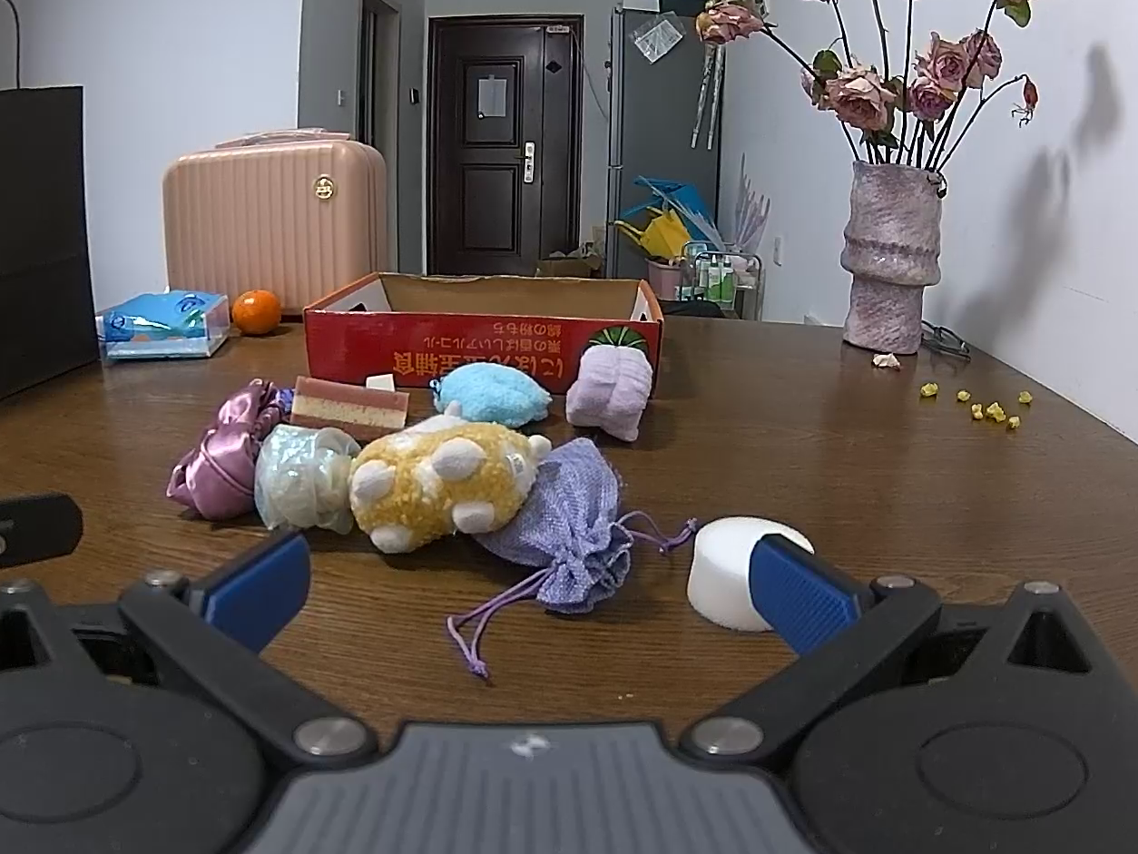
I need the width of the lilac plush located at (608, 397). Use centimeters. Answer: 5.3 centimeters, roughly.
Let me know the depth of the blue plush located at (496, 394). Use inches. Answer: The depth is 19.8 inches.
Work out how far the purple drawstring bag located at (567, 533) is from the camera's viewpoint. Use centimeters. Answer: 31.1 centimeters.
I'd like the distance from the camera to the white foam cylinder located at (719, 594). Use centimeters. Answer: Estimated at 28.8 centimeters.
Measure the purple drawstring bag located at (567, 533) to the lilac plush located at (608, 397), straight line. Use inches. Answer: Looks like 7.1 inches.
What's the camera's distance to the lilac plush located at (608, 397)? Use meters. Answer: Somewhere near 0.478 meters.
